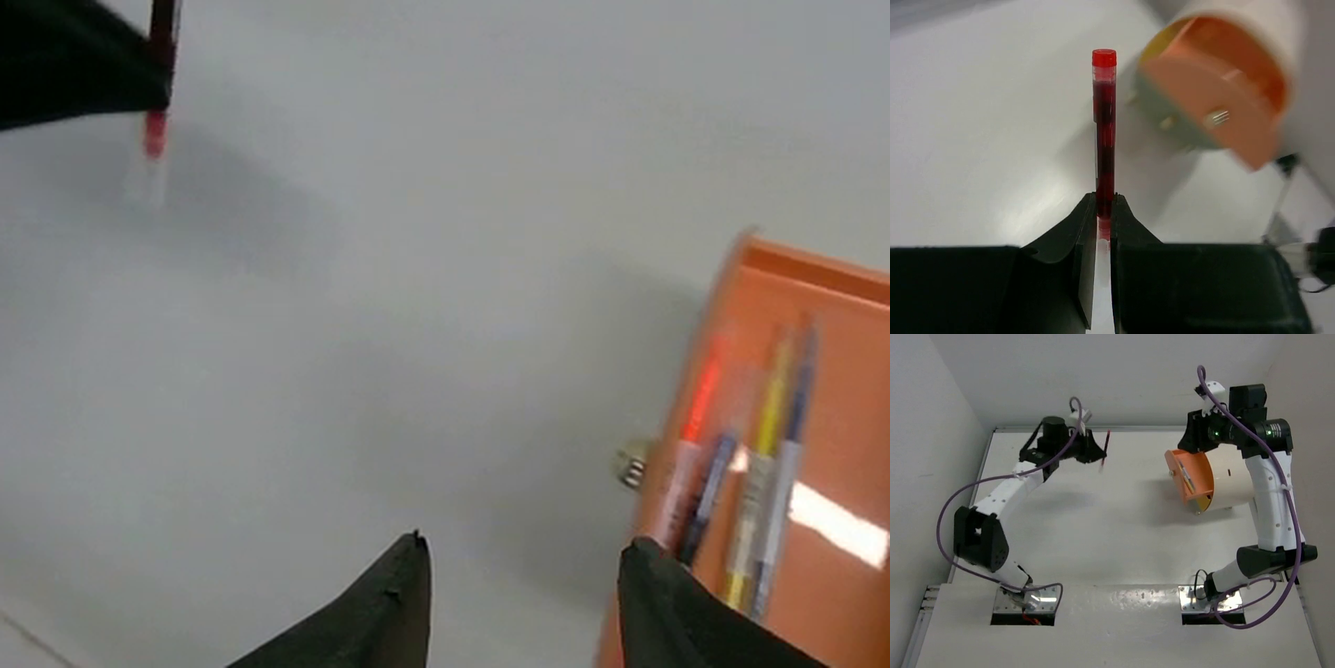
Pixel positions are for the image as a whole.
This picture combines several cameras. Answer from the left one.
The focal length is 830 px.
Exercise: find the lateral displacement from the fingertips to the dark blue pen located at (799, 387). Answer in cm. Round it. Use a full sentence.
The left/right displacement of the dark blue pen located at (799, 387) relative to the tool tip is 11 centimetres right.
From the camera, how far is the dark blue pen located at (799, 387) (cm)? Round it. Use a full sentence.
The dark blue pen located at (799, 387) sits 33 centimetres from the camera.
